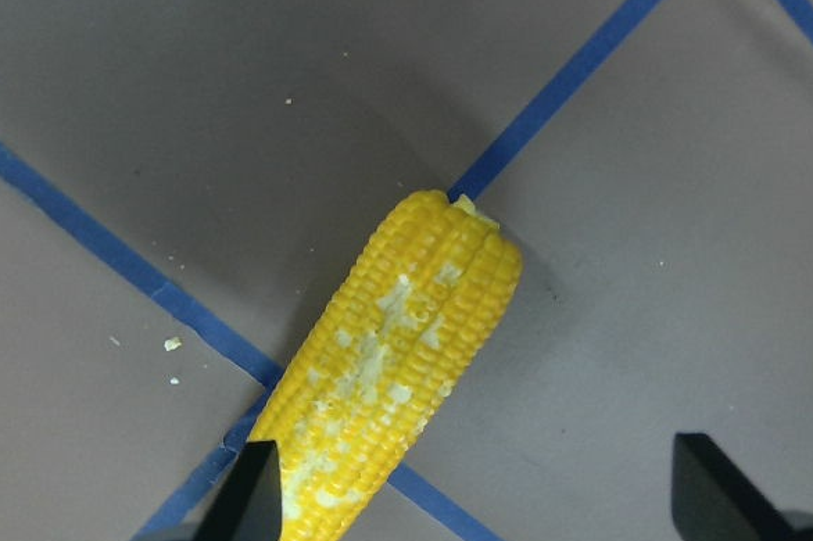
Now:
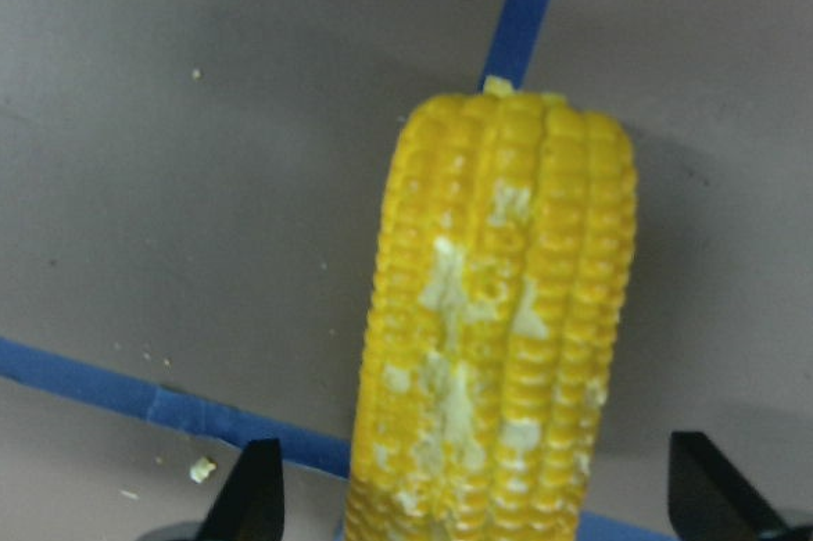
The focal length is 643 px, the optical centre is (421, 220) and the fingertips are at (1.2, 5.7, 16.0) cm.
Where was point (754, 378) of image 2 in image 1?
[533, 420]
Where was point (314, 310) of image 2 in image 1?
[292, 273]
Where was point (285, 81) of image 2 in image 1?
[340, 130]
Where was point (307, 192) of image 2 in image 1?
[322, 201]
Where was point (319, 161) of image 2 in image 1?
[338, 186]
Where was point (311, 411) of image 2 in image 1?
[260, 333]
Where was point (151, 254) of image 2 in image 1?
[206, 195]
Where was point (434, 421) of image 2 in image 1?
[356, 369]
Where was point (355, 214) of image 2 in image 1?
[347, 228]
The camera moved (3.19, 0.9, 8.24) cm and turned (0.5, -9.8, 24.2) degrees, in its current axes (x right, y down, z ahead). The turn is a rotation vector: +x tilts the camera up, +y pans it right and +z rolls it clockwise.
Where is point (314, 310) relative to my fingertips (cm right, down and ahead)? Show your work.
Match in image 1: (292, 273)
Lens distortion: small
Without the rotation = (292, 273) rotated by (-0.5, 9.8, -24.2) degrees = (434, 302)
Parallax in x = 434 - 314 = 120 px
Pixels from centre = 434 - 421 = 13 px
Depth = (focal length * move right - pixels from centre * move ahead) / parallax = (643 * 3.19 - 13 * 8.24) / 120 = (2051.17 - 107.12) / 120 = 1944.05 / 120 = 16.2 cm
Right of the camera = (x - centre x) * depth / focal length = (314 - 421) * 16.2 / 643 = -2.7 cm
Down from the camera = (y - centre y) * depth / focal length = (310 - 220) * 16.2 / 643 = 2.3 cm
Offset = (right, down, depth) - fingertips = (-2.7, 2.3, 16.2) - (1.2, 5.7, 16.0) = (-3.9, -3.4, 0.2) cm
Between the fingers? no
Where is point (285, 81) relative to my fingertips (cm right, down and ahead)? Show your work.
Match in image 1: (340, 130)
Lens distortion: small
Without the rotation = (340, 130) rotated by (-0.5, 9.8, -24.2) degrees = (419, 154)
Parallax in x = 419 - 285 = 134 px
Pixels from centre = 419 - 421 = -2 px
Depth = (focal length * move right - pixels from centre * move ahead) / parallax = (643 * 3.19 - (-2) * 8.24) / 134 = (2051.17 - (-16.48)) / 134 = 2067.65 / 134 = 15.4 cm
Right of the camera = (x - centre x) * depth / focal length = (285 - 421) * 15.4 / 643 = -3.3 cm
Down from the camera = (y - centre y) * depth / focal length = (81 - 220) * 15.4 / 643 = -3.3 cm
Offset = (right, down, depth) - fingertips = (-3.3, -3.3, 15.4) - (1.2, 5.7, 16.0) = (-4.5, -9.0, -0.6) cm
Between the fingers? no
